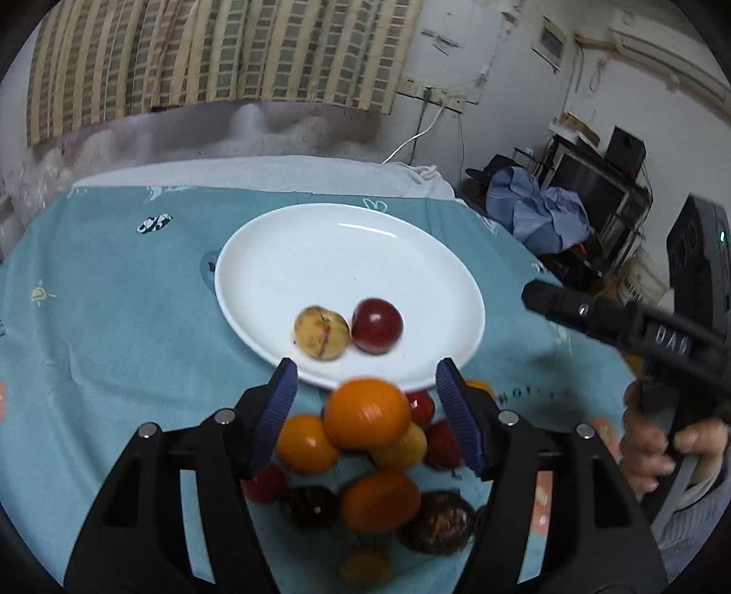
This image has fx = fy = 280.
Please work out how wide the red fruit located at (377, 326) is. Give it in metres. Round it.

Approximately 0.04 m

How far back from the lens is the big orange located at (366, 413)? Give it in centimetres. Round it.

Approximately 12 cm

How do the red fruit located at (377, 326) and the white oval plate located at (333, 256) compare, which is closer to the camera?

The red fruit

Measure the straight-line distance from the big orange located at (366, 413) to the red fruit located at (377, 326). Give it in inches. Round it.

Approximately 3 in

